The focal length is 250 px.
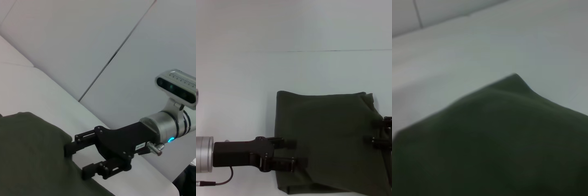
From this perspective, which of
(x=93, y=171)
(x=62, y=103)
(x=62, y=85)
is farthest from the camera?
(x=62, y=85)

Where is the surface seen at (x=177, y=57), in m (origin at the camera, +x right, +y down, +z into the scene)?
(0.231, -0.118, 0.725)

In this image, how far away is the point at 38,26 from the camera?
82.8cm

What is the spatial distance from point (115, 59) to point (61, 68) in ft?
0.596

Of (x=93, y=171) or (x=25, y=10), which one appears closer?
(x=93, y=171)

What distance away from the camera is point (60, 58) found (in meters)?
0.818

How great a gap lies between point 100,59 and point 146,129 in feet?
1.378

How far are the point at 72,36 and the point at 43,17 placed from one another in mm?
119

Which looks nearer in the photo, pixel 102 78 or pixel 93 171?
pixel 93 171

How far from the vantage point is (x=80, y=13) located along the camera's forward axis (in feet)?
2.580

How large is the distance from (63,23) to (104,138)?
53.5 cm

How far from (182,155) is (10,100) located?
0.511 m

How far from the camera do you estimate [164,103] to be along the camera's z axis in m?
0.741

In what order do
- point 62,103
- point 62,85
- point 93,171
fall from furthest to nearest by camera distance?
point 62,85 → point 62,103 → point 93,171

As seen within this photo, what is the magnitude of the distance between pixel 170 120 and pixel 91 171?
0.546 feet

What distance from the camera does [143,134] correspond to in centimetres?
39.7

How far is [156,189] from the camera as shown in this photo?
23.61 inches

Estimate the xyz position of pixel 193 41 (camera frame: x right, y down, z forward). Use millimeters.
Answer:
(273, -160, 711)

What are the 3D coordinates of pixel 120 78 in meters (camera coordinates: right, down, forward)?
(0.071, -0.060, 0.772)

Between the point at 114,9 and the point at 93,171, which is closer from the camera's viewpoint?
the point at 93,171

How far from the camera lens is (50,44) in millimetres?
823

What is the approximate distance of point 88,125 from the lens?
0.670m

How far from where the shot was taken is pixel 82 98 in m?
0.807
